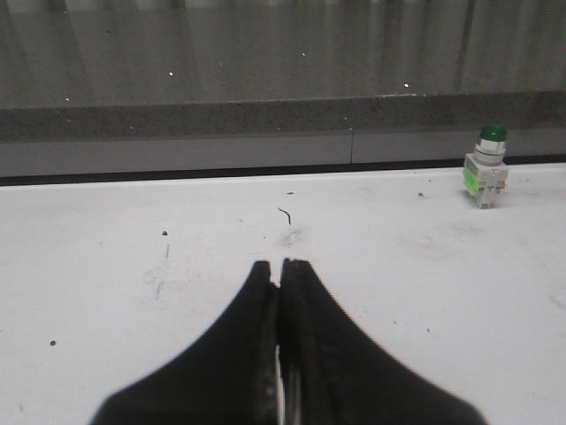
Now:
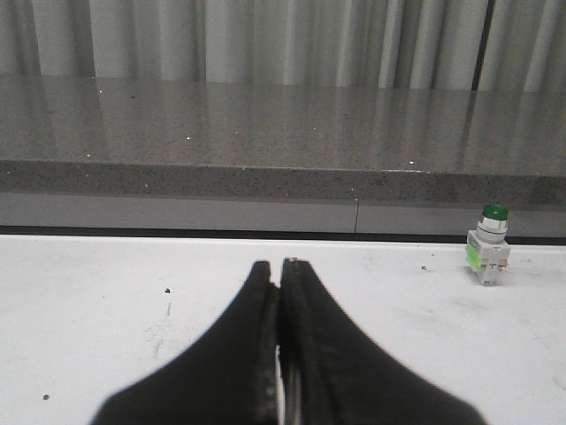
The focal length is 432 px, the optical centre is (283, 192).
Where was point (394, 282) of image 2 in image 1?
[391, 210]
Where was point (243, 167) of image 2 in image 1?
[230, 102]
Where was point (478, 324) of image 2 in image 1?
[475, 247]
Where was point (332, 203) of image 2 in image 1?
[325, 134]
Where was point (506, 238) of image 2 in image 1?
[504, 159]
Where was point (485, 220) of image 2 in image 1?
[482, 142]
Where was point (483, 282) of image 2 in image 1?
[480, 206]
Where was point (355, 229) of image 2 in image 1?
[351, 160]
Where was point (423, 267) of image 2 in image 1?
[420, 194]
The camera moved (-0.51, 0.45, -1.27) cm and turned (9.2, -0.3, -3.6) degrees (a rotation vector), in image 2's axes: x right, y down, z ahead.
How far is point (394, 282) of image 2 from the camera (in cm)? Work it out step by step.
Same point in image 1: (391, 210)
Lens distortion: small
Corrected for the turn = (391, 210) rotated by (-9.2, 0.3, 3.6) degrees = (392, 288)
Parallax in y = 288 - 282 = 6 px, too small to triangulate
Depth ≈ 46.6 cm
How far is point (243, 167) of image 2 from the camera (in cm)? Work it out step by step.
Same point in image 1: (230, 102)
Lens distortion: small
Corrected for the turn = (230, 102) rotated by (-9.2, 0.3, 3.6) degrees = (237, 170)
Parallax in x = 237 - 243 = -6 px, too small to triangulate
Depth ≈ 50.7 cm
